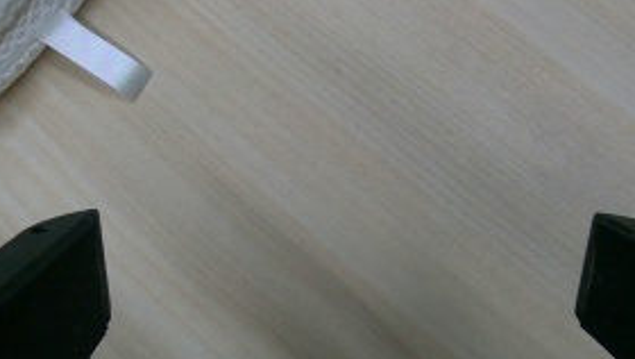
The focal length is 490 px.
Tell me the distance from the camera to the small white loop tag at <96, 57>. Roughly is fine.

The distance between the lens and the small white loop tag at <96, 57> is 14cm.

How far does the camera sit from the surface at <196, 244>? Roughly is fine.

The distance from the camera to the surface at <196, 244> is 14cm.

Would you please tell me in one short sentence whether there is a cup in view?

No, there is no cup in view.

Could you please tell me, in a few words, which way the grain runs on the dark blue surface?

Diagonally, but the surface is light beige.

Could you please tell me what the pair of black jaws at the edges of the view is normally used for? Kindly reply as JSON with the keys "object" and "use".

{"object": "gripper jaws", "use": "grasping and holding objects"}

